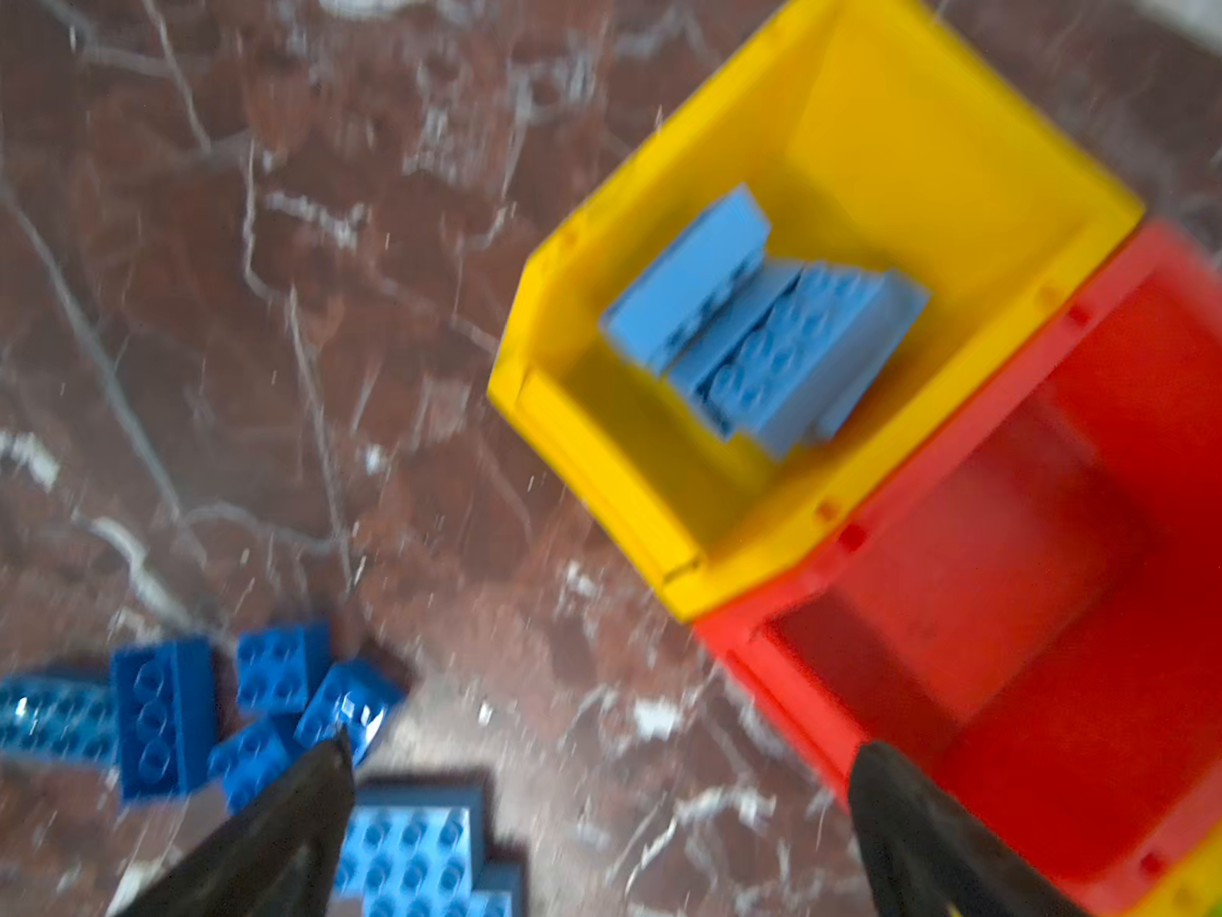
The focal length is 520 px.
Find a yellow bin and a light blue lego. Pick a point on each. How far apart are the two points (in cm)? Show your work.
Yellow bin: at (893, 156), depth ≈ 19.4 cm
Light blue lego: at (708, 261), depth ≈ 18.4 cm
Gap across the image ≈ 8.2 cm
Depth gap = 19.4 - 18.4 = 1.0 cm
Distance = sqrt(gap across the image^2 + depth gap^2) = sqrt(8.2^2 + 1.0^2) = 8.3 cm
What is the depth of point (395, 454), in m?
0.252
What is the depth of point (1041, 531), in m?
0.219
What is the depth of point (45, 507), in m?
0.268
